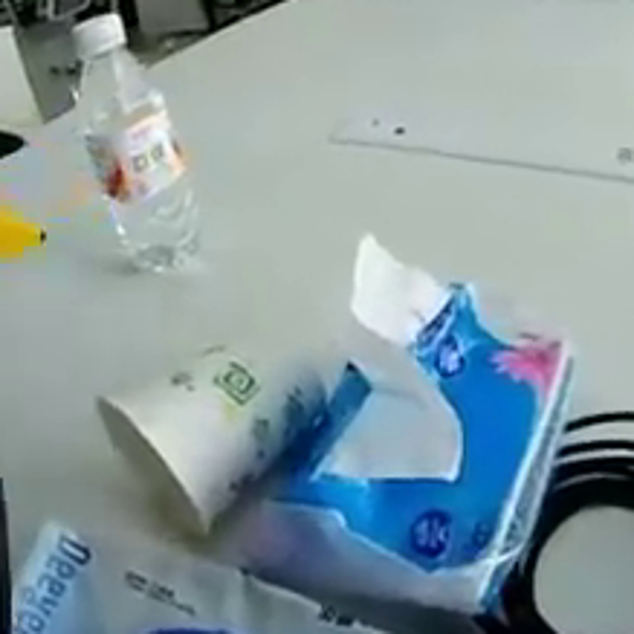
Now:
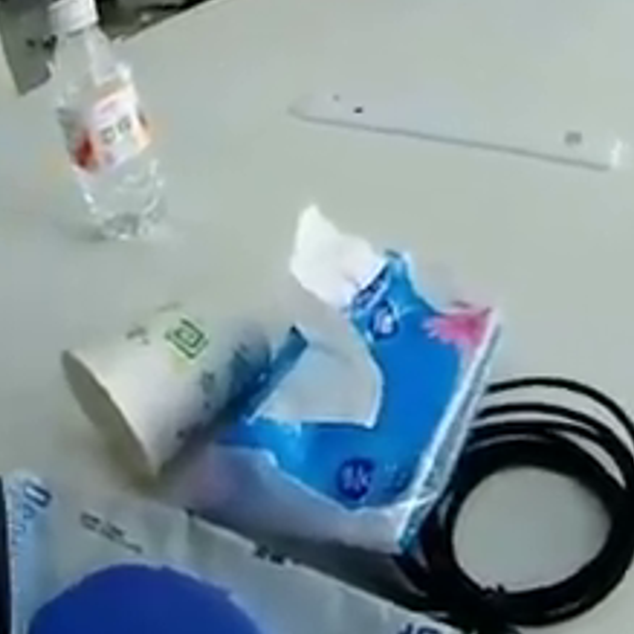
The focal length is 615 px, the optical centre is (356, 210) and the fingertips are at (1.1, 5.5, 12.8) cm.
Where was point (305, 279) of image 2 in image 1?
[366, 317]
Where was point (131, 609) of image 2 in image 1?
out of view
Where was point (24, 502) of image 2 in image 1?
[61, 558]
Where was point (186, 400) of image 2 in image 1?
[238, 450]
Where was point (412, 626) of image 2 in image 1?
out of view
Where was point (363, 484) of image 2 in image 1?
[440, 540]
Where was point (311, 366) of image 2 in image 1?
[377, 412]
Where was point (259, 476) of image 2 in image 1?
[324, 535]
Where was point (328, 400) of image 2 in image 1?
[400, 452]
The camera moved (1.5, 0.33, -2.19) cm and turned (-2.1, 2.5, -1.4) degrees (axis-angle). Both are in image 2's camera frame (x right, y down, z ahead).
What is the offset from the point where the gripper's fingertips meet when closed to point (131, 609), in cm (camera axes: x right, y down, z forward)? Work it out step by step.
In image 1: out of view, so can't triangulate
Estimated depth ≈ 19.6 cm
Right of the camera ≈ -9.0 cm
Down from the camera ≈ 16.0 cm
Offset = (right, down, depth) − fingertips = (-9.0, 16.0, 19.6) − (1.1, 5.5, 12.8) = (-10.1, 10.5, 6.8) cm
If I closed now, would that point be between the fingertips? no
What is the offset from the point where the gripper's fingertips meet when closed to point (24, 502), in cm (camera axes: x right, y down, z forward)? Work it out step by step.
In image 1: (61, 558)
Lens distortion: too large to triangulate
Estimated depth ≈ 23.1 cm
Right of the camera ≈ -15.4 cm
Down from the camera ≈ 13.6 cm
Offset = (right, down, depth) − fingertips = (-15.4, 13.6, 23.1) − (1.1, 5.5, 12.8) = (-16.5, 8.1, 10.3) cm
If I closed now, would that point be between the fingertips? no
